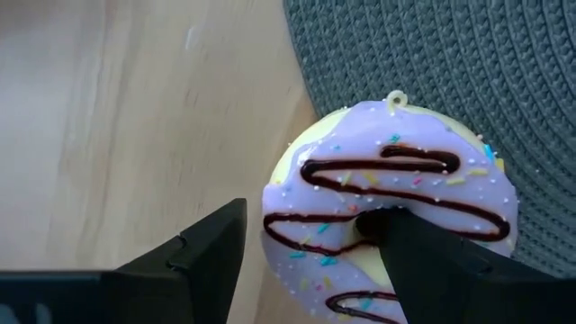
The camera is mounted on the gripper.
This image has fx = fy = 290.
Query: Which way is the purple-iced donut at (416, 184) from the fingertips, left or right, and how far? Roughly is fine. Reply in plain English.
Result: Close to 3 centimeters to the right.
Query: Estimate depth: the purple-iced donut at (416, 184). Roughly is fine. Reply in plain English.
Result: It's 9 centimeters away.
